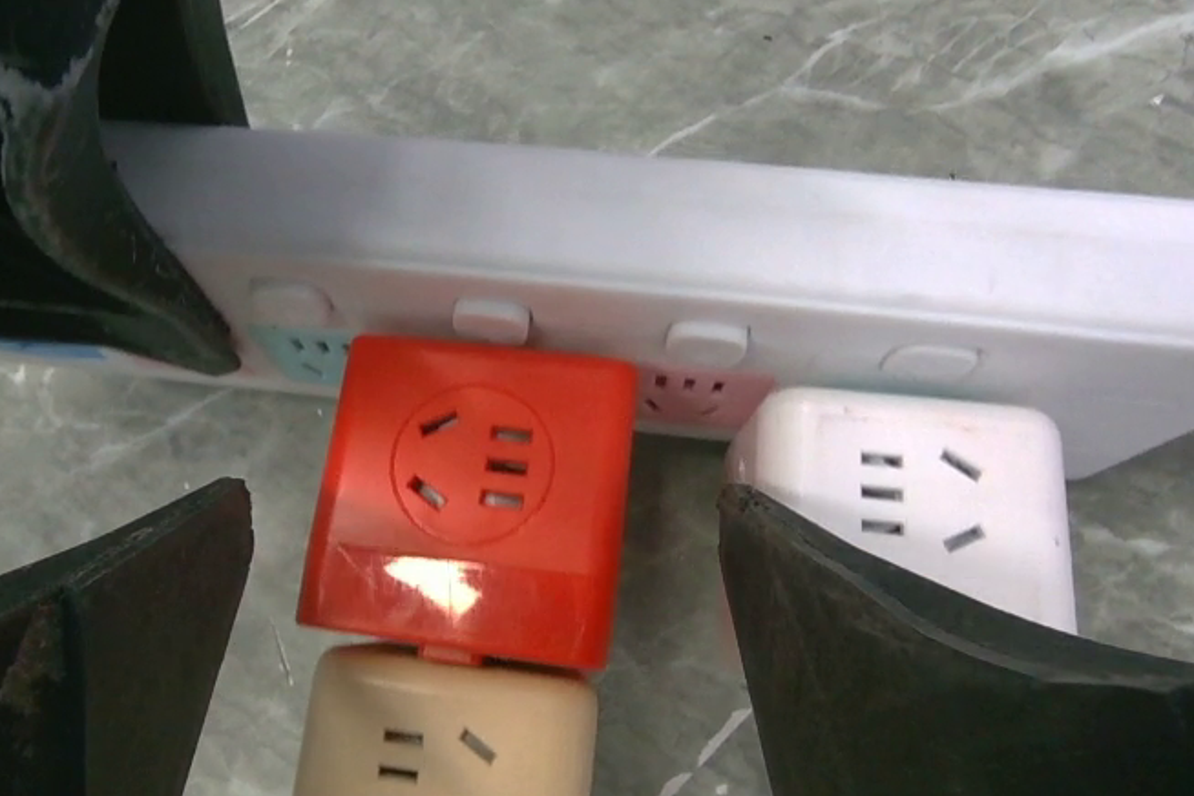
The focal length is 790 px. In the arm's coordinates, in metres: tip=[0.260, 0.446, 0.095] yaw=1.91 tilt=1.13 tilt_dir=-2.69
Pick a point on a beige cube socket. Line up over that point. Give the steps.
Beige cube socket: at (446, 747)
Spot straight below the gripper: (480, 497)
Error right in the image ≈ -0.006 m
Error up in the image ≈ -0.044 m
Image right, in the arm's axes = (cos(yaw), sin(yaw)) = (cos(1.91), sin(1.91)) = (-0.333, 0.943)
Image up, in the arm's axes = (-sin(yaw), cos(yaw)) = (-0.943, -0.333)
Move = error right × image right + error up × image up = -0.006 × (-0.333, 0.943) + (-0.044) × (-0.943, -0.333) = (0.043, 0.009) m
Goal = tip + move = (0.260, 0.446) + (0.043, 0.009) = (0.303, 0.455) m
Distance to move = √(0.043² + 0.009²) = 0.044 m
Lined up before the move (within 0.02 m)? 0.044 ≥ 0.02, so no
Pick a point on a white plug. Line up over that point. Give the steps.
White plug: at (930, 475)
Spot straight below the gripper: (480, 497)
Error right in the image ≈ 0.083 m
Error up in the image ≈ 0.005 m
Image right, in the arm's axes = (cos(yaw), sin(yaw)) = (cos(1.91), sin(1.91)) = (-0.333, 0.943)
Image up, in the arm's axes = (-sin(yaw), cos(yaw)) = (-0.943, -0.333)
Move = error right × image right + error up × image up = 0.083 × (-0.333, 0.943) + 0.005 × (-0.943, -0.333) = (-0.032, 0.077) m
Goal = tip + move = (0.260, 0.446) + (-0.032, 0.077) = (0.228, 0.523) m
Distance to move = √((-0.032)² + 0.077²) = 0.083 m
Lined up before the move (within 0.02 m)? 0.083 ≥ 0.02, so no
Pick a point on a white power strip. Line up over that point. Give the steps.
White power strip: at (1063, 302)
Spot straight below the gripper: (480, 497)
Error right in the image ≈ 0.102 m
Error up in the image ≈ 0.030 m
Image right, in the arm's axes = (cos(yaw), sin(yaw)) = (cos(1.91), sin(1.91)) = (-0.333, 0.943)
Image up, in the arm's axes = (-sin(yaw), cos(yaw)) = (-0.943, -0.333)
Move = error right × image right + error up × image up = 0.102 × (-0.333, 0.943) + 0.030 × (-0.943, -0.333) = (-0.062, 0.086) m
Goal = tip + move = (0.260, 0.446) + (-0.062, 0.086) = (0.198, 0.532) m
Distance to move = √((-0.062)² + 0.086²) = 0.106 m
Lined up before the move (within 0.02 m)? 0.106 ≥ 0.02, so no
